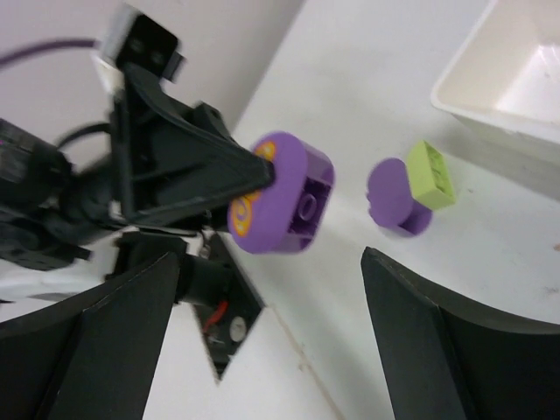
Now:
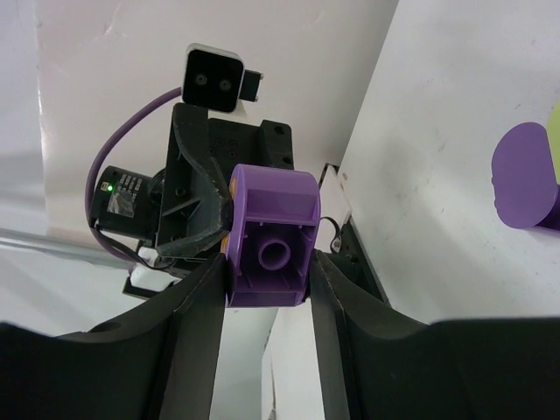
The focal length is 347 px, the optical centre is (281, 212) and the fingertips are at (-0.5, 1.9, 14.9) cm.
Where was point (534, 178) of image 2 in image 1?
[398, 193]
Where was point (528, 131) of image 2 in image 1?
[393, 163]
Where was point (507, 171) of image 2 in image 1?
[380, 187]
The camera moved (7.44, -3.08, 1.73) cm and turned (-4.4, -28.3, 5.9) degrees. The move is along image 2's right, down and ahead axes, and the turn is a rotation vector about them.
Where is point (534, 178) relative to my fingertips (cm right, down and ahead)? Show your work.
Match in image 1: (398, 193)
Lens distortion: small
Without the rotation = (398, 193) rotated by (4.4, 28.3, -5.9) degrees = (649, 125)
Shift in x = 649 - 534 = 115 px
Pixels from centre = 649 - 281 = 368 px
Depth = (focal length * move right - pixels from centre * move ahead) / shift = (347 * 7.44 - 368 * 1.73) / 115 = (2581.68 - 636.64) / 115 = 1945.04 / 115 = 16.9 cm
Right of the camera ≈ 12.5 cm
Down from the camera ≈ -1.7 cm
From the fingertips = (right, down, depth) - fingertips = (12.5, -1.7, 16.9) - (-0.5, 1.9, 14.9) = (13.0, -3.6, 2.0) cm
Is that point where the fingertips would close? no
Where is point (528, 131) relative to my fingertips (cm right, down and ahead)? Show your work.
Match in image 1: (393, 163)
Lens distortion: small
Without the rotation = (393, 163) rotated by (4.4, 28.3, -5.9) degrees = (637, 84)
Shift in x = 637 - 528 = 109 px
Pixels from centre = 637 - 281 = 356 px
Depth = (focal length * move right - pixels from centre * move ahead) / shift = (347 * 7.44 - 356 * 1.73) / 109 = (2581.68 - 615.88) / 109 = 1965.8 / 109 = 18.0 cm
Right of the camera ≈ 13.0 cm
Down from the camera ≈ -4.3 cm
From the fingertips = (right, down, depth) - fingertips = (13.0, -4.3, 18.0) - (-0.5, 1.9, 14.9) = (13.5, -6.2, 3.1) cm
Is that point where the fingertips would close? no
